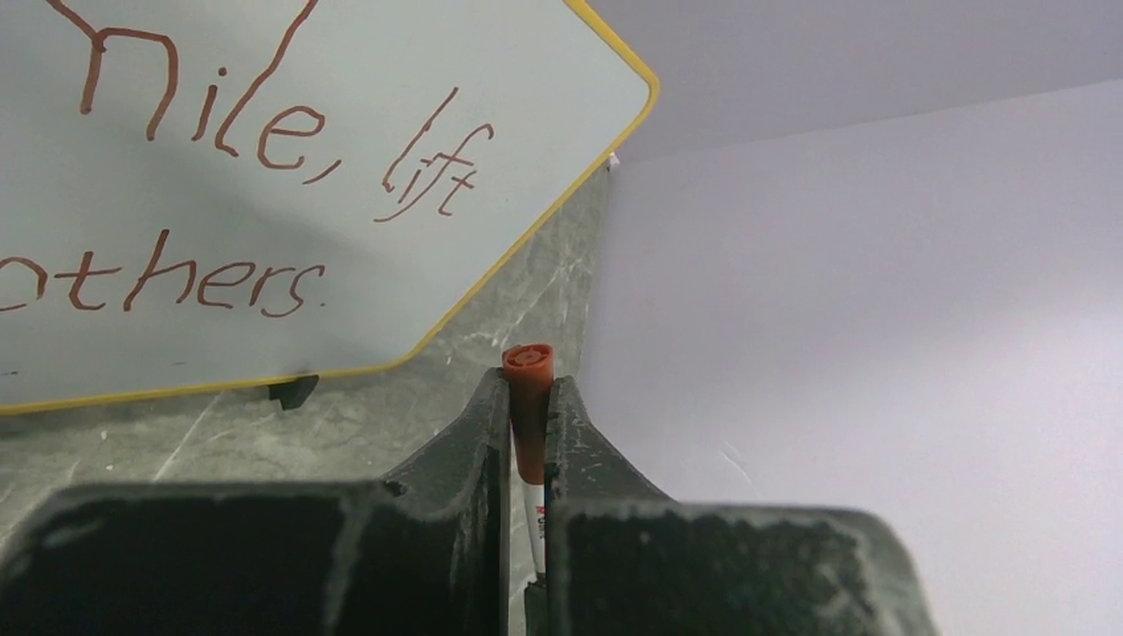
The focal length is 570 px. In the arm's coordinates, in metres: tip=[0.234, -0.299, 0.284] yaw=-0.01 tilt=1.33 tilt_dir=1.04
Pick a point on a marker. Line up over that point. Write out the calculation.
Marker: pixel (527, 361)
Where the gripper would land: (89, 383)
Error right in the picture ≈ -0.017 m, ignoring height (the point only appears right of the landing spot because of the viewpoint)
Error up in the picture ≈ 0.006 m
Picture right, in the arm's axes = (cos(yaw), sin(yaw)) = (cos(-0.01), sin(-0.01)) = (1.000, -0.010)
Picture up, in the arm's axes = (-sin(yaw), cos(yaw)) = (0.010, 1.000)
Move = error right × picture right + error up × picture up = -0.017 × (1.000, -0.010) + 0.006 × (0.010, 1.000) = (-0.017, 0.006) m
Target = tip + move = (0.234, -0.299) + (-0.017, 0.006) = (0.217, -0.293) m
Length of the move = √((-0.017)² + 0.006²) = 0.018 m
Lined up already (within 0.02 m)? 0.018 < 0.02, so yes
